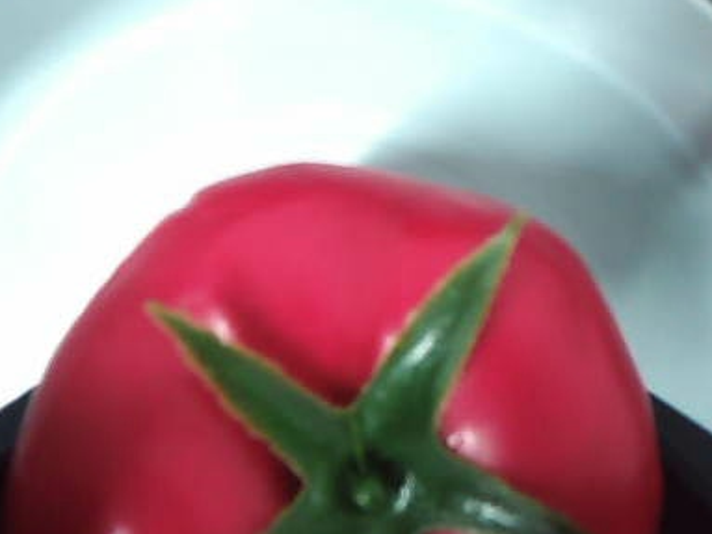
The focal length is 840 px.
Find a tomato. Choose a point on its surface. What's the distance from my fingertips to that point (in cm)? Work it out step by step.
Where the fingertips would meet: pixel (333, 392), depth ≈ 12.3 cm
Tomato: pixel (346, 408), depth ≈ 7.4 cm
Ahead = object depth - fingertip depth = 7.4 - 12.3 = -4.9 cm
Right of the fingertips ≈ 0.1 cm
Down from the fingertips ≈ -1.0 cm
Total distance = √(ahead² + right² + down²) = √((-4.9)² + 0.1² + (-1.0)²) = 5.0 cm
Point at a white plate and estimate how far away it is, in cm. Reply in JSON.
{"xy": [443, 30], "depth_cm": 14.6}
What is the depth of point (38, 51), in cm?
15.4
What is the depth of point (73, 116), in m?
0.157
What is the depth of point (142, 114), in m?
0.155
